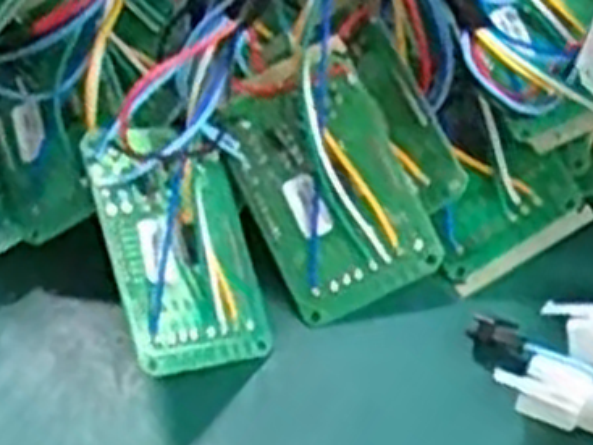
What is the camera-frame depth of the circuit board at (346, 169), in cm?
39.3
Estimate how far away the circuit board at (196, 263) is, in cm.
37.4
